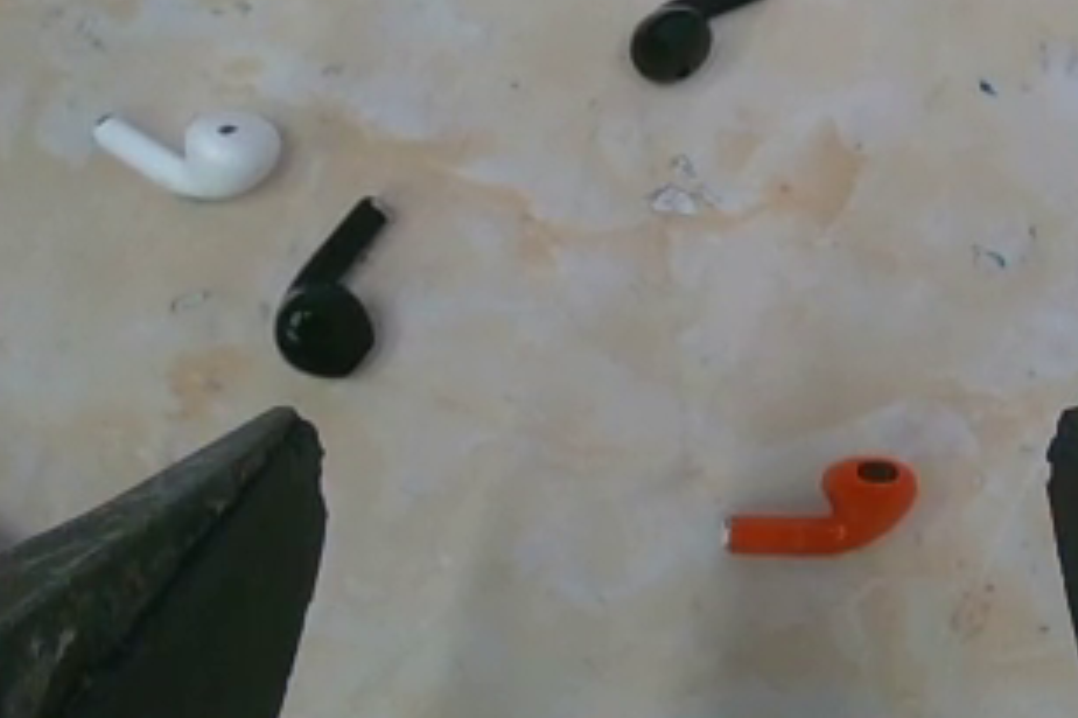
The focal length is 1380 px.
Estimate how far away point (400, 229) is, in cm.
24.3
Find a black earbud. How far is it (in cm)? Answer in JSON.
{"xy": [323, 327], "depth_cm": 22.9}
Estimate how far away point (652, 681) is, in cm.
21.9
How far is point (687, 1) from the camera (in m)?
0.259
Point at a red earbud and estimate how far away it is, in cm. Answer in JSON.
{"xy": [866, 492], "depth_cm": 22.0}
